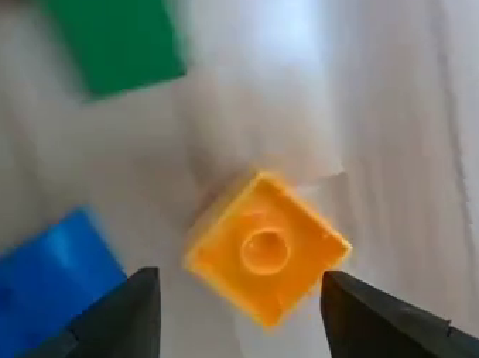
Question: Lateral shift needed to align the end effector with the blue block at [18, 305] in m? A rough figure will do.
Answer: left by 0.06

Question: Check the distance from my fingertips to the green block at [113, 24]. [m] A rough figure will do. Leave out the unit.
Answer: 0.07

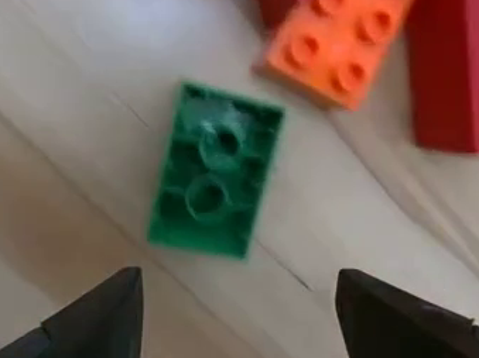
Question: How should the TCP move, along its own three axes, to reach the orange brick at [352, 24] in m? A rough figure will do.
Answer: right by 0.03, up by 0.06, forward by 0.05

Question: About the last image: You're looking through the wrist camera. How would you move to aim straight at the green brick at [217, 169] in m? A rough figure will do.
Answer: left by 0.01, up by 0.02

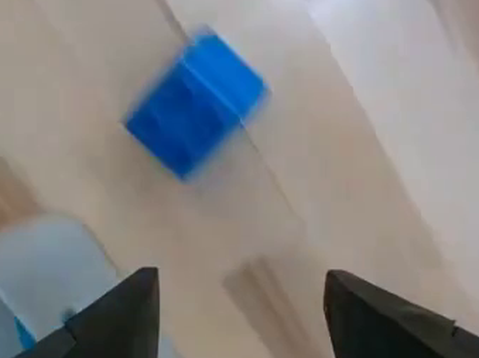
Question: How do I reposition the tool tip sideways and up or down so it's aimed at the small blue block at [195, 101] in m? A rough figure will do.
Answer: left by 0.01, up by 0.03

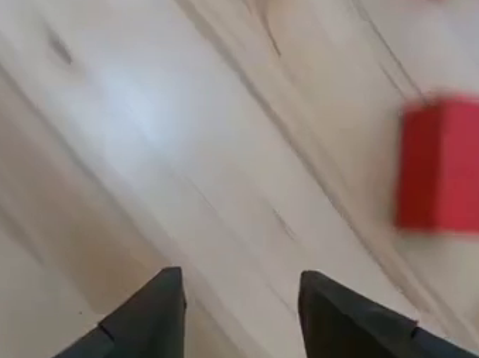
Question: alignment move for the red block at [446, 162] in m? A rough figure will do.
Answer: right by 0.09, up by 0.01

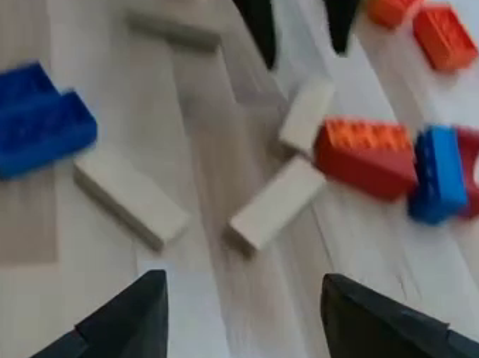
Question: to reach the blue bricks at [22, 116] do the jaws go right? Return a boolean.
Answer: false

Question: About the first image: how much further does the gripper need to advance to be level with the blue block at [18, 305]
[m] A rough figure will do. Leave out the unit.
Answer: 0.01

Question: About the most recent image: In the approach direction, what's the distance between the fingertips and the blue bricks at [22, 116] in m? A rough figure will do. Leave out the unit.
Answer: 0.18

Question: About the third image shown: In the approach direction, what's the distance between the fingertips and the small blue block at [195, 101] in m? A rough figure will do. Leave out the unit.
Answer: 0.07

